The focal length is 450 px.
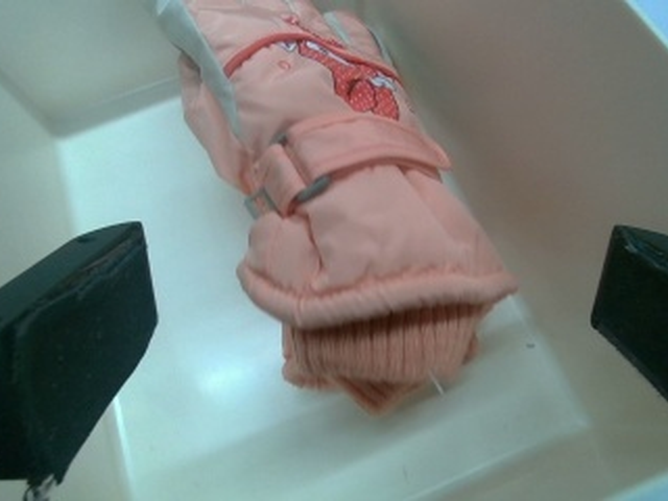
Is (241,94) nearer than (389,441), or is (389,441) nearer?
(241,94)

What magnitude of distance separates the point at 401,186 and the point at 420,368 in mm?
57

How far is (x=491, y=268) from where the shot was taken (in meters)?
0.145

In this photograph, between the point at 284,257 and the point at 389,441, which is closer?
the point at 284,257

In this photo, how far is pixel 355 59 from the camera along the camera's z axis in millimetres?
172

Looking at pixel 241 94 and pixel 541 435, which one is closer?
pixel 241 94

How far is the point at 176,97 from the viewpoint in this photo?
27.9cm

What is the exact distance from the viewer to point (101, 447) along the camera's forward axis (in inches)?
7.98

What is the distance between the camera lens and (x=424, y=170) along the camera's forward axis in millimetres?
154

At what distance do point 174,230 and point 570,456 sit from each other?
0.219 m

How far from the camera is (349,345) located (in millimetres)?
138

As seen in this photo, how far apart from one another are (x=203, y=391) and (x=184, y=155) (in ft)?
0.436

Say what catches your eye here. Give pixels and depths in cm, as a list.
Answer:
- pink padded glove (362, 197): 13.9 cm

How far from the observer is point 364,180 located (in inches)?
5.61

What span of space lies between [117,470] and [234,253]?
0.371ft

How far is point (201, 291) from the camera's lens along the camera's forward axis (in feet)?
0.767

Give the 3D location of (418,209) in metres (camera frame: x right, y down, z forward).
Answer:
(0.026, -0.013, 0.140)

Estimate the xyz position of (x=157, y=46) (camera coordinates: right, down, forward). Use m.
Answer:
(-0.103, -0.119, 0.267)
